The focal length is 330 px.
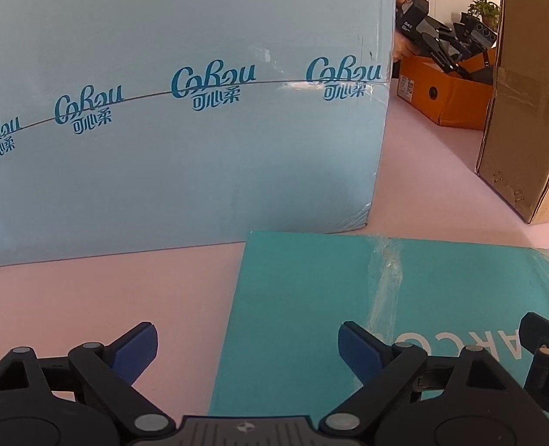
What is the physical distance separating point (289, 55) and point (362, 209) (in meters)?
0.14

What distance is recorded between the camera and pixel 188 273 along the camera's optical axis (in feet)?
0.83

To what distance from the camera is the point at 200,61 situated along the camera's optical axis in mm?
183

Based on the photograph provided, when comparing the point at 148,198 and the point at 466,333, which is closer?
the point at 466,333

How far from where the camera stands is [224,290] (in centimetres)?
23.9

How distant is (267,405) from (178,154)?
0.17 metres

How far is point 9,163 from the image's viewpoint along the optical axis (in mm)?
192

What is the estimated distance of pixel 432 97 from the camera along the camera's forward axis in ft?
1.77

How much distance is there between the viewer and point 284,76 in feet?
0.65

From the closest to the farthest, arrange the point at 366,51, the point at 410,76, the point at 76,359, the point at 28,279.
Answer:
the point at 76,359 < the point at 366,51 < the point at 28,279 < the point at 410,76

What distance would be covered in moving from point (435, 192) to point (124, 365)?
361 mm

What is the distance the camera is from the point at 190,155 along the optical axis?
22.2cm

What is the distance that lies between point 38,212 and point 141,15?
0.595 feet

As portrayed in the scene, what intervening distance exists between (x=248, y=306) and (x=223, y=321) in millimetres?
40

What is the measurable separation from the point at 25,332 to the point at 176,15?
0.856ft

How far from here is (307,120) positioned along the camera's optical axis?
0.22 metres

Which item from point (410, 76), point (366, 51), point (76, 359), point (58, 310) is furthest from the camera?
point (410, 76)

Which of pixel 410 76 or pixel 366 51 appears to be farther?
pixel 410 76

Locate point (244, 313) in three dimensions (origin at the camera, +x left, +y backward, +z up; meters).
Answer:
(0.017, -0.184, -0.052)

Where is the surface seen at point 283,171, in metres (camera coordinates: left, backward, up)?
(-0.007, -0.241, 0.039)

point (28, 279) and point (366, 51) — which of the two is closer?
point (366, 51)

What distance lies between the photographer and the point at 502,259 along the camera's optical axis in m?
0.22

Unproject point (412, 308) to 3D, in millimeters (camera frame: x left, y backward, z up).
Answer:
(-85, -183, -51)
